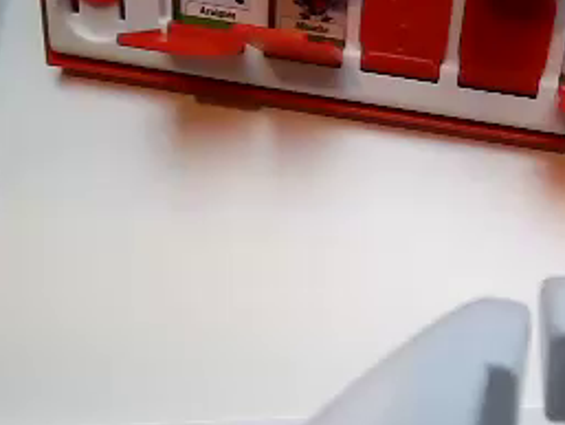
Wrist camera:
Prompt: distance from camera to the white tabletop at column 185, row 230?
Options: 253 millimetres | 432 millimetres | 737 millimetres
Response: 253 millimetres

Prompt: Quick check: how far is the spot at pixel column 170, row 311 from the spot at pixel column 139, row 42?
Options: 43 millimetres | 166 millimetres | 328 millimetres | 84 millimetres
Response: 84 millimetres

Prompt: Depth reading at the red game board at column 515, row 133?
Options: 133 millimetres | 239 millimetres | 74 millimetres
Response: 239 millimetres

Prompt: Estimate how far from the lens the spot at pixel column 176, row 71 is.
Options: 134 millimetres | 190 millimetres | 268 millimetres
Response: 268 millimetres

